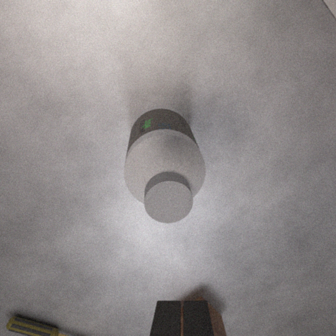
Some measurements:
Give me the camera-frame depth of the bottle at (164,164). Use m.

0.191

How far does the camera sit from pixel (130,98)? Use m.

0.284

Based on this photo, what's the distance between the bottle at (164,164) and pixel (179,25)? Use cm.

14.2

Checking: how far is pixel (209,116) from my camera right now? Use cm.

29.5

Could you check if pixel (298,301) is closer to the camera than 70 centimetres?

yep

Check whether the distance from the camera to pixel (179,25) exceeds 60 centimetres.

nope

